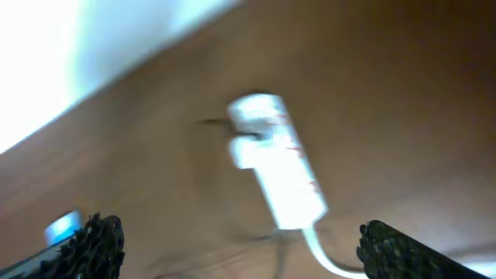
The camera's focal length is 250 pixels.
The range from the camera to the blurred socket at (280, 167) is 37 centimeters.
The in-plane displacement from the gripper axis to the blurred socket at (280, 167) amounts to 5 centimeters right and 12 centimeters down.
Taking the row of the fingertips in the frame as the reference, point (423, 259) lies below it.
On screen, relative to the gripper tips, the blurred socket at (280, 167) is higher.
